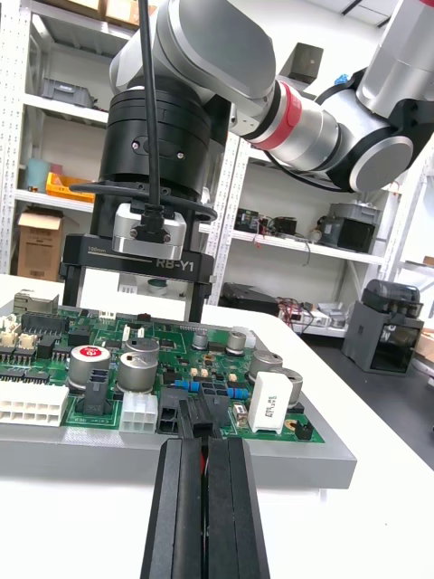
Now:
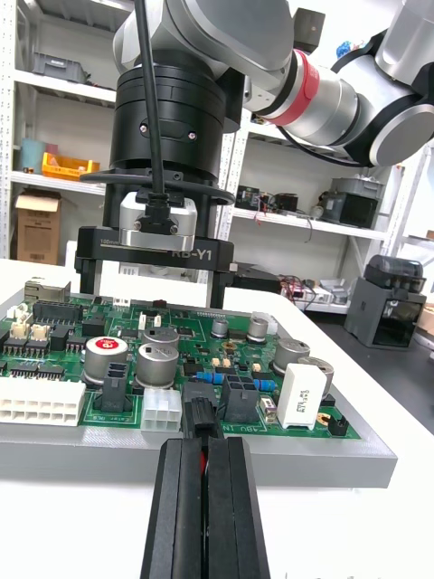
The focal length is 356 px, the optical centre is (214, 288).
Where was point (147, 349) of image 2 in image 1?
[128, 357]
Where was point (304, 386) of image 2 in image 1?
[271, 393]
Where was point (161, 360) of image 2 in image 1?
[141, 367]
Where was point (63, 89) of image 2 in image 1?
[70, 112]
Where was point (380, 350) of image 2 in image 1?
[377, 375]
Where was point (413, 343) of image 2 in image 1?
[411, 368]
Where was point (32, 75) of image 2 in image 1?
[40, 99]
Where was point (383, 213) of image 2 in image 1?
[381, 239]
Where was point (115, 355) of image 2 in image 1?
[97, 362]
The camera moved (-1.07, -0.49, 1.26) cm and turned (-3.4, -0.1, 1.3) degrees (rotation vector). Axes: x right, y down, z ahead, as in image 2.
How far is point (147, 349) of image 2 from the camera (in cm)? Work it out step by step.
Same point in image 1: (128, 357)
Lens distortion: small
Without the rotation = (128, 357) rotated by (3.4, 0.1, -1.3) degrees = (131, 337)
Shift in x = 131 - 147 = -16 px
Pixels from centre = 131 - 214 = -83 px
Depth = (focal length × move right - pixels from centre × move ahead) / shift = (356 × (-1.07) - (-83) × 1.26) / (-16) = (-380.92 - (-104.58)) / (-16) = -276.34 / (-16) = 17.3 cm
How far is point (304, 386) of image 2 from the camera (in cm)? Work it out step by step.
Same point in image 1: (271, 393)
Lens distortion: small
Without the rotation = (271, 393) rotated by (3.4, 0.1, -1.3) degrees = (273, 369)
Shift in x = 273 - 304 = -31 px
Pixels from centre = 273 - 214 = 59 px
Depth = (focal length × move right - pixels from centre × move ahead) / shift = (356 × (-1.07) - 59 × 1.26) / (-31) = (-380.92 - 74.34) / (-31) = -455.26 / (-31) = 14.7 cm
